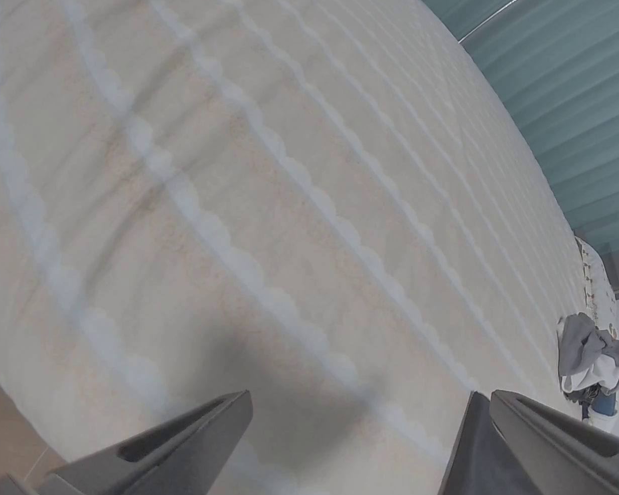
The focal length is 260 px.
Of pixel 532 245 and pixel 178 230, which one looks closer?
pixel 178 230

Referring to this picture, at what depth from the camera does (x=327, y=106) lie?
22.8 centimetres

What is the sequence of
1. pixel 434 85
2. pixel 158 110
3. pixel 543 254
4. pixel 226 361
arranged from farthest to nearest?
pixel 543 254 → pixel 434 85 → pixel 158 110 → pixel 226 361

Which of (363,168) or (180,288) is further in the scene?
(363,168)

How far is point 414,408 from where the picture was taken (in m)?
0.166

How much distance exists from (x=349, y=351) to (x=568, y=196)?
1755 millimetres

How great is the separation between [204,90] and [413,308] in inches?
9.14

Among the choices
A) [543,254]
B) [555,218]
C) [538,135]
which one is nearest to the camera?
[543,254]

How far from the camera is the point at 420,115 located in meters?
0.317

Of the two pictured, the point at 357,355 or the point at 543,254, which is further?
the point at 543,254

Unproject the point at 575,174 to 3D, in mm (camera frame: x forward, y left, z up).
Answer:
(956, -1449, 466)

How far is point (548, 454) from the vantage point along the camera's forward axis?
36 millimetres

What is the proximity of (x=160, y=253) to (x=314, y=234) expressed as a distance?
0.310 ft

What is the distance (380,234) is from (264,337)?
0.122 meters

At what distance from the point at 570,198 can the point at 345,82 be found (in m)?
1.669

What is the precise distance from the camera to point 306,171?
0.193 m

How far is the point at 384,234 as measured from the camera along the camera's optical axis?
0.687 feet

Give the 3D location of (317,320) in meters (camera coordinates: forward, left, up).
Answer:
(0.158, -0.004, -0.045)

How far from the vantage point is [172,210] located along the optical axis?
5.51 inches

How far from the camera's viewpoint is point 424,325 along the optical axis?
19.7cm

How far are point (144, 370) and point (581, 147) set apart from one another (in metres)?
1.790

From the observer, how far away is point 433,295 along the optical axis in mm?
214

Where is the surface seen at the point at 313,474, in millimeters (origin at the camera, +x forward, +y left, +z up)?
(120, 5, -130)
